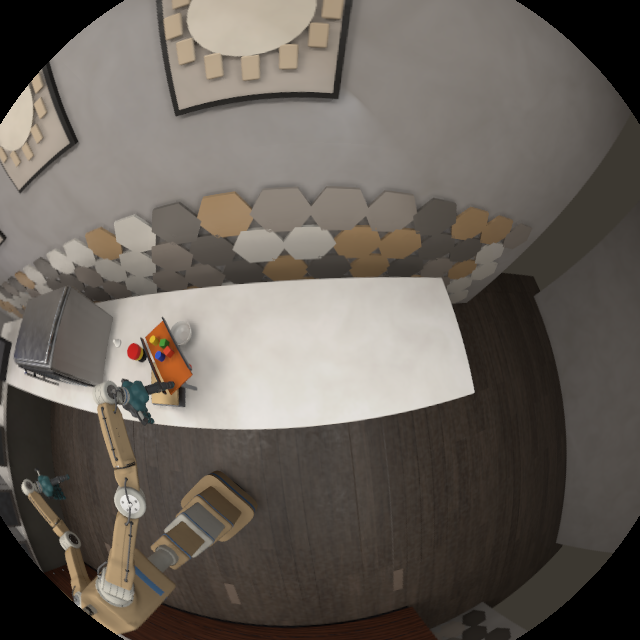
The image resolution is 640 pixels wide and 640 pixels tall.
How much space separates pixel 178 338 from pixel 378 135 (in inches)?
51.57

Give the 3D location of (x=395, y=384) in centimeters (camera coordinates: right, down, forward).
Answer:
(35.3, 30.2, 98.9)

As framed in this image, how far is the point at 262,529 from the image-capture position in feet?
4.25

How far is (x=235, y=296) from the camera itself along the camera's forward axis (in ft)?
3.64

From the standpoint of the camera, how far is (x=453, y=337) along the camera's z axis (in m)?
1.11

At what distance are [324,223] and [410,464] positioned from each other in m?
2.03

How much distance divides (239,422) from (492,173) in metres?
1.78

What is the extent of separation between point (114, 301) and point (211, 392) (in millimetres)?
965

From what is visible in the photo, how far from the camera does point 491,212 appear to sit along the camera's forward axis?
3.452 feet

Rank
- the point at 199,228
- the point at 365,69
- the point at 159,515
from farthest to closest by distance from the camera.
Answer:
the point at 159,515, the point at 199,228, the point at 365,69

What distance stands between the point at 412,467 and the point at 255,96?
8.524ft

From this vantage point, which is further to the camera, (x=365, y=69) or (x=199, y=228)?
(x=199, y=228)

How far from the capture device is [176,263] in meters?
1.24

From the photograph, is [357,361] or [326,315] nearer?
[357,361]

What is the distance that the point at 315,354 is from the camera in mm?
1022

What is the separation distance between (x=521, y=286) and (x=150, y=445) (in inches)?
209.29

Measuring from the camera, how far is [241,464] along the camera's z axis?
5.053 ft

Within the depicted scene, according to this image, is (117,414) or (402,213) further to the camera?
(402,213)

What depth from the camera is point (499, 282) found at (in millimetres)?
2582

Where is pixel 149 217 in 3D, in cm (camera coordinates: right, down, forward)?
(-91.2, -54.8, 87.9)

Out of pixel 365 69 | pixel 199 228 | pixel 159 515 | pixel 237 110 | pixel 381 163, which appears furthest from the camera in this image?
pixel 159 515

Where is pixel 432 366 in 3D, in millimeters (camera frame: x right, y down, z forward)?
(572, 236, 1035)

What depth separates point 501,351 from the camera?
6.999ft
